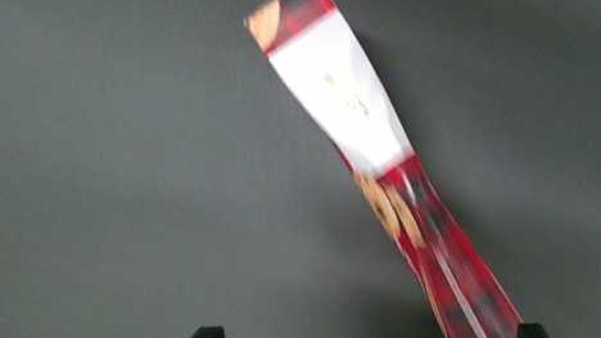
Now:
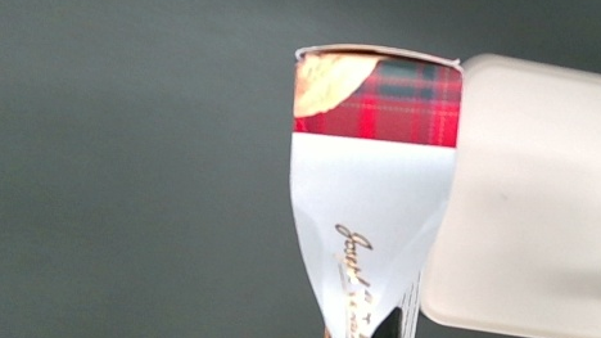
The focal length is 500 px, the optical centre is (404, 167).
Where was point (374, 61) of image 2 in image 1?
moved
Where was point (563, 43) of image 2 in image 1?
out of view
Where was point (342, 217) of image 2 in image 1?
moved
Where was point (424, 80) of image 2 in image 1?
moved
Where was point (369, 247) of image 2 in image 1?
moved
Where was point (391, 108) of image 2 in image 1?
moved
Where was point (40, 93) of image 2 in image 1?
[241, 262]
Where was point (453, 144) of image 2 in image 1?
moved
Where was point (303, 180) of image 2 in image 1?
moved
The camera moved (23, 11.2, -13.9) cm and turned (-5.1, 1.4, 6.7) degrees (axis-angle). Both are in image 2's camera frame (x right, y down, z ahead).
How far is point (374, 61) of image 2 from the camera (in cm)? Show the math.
In image 1: it moved, so can't triangulate
Depth by eye ~ 11.7 cm
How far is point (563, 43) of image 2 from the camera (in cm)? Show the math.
In image 1: out of view, so can't triangulate
Depth by eye ~ 47.1 cm
